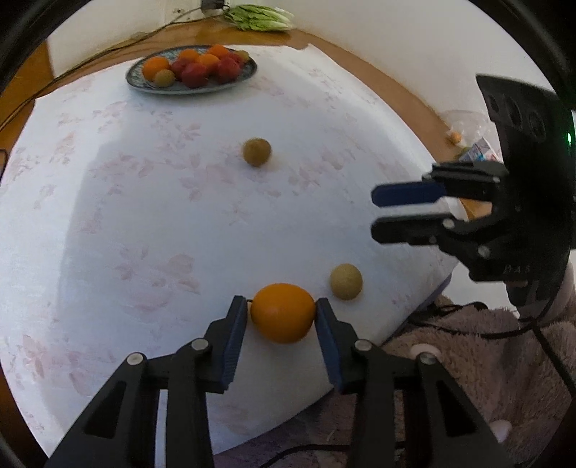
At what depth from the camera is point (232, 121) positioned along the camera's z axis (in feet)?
0.629

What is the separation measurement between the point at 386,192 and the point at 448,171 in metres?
0.061

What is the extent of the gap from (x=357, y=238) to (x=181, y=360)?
15.5 cm

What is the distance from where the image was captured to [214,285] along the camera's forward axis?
13.0 centimetres

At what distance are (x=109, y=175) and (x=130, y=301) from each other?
106 mm

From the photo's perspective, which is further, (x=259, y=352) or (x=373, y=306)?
(x=373, y=306)

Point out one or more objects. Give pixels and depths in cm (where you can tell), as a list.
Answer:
- orange (283, 312): 10.6 cm
- pale round fruit (346, 282): 13.7 cm
- cloth-covered table (144, 216): 13.3 cm
- plate (144, 85)

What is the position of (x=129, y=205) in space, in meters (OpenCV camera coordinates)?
(-0.108, -0.030, 0.132)

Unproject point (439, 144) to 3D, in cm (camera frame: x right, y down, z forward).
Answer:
(37.6, -23.9, 37.2)

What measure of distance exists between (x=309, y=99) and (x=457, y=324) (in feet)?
1.003

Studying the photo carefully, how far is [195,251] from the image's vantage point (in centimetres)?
13.5

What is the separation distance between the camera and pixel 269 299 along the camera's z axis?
4.36 inches

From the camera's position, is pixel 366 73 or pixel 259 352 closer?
pixel 259 352

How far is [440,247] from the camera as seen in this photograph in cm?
10.5

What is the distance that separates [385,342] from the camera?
0.497 ft

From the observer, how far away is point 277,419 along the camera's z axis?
0.107 m

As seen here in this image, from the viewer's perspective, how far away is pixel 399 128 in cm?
28.6

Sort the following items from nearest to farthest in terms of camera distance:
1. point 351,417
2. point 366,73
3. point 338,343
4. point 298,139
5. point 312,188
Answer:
point 338,343 < point 351,417 < point 312,188 < point 298,139 < point 366,73
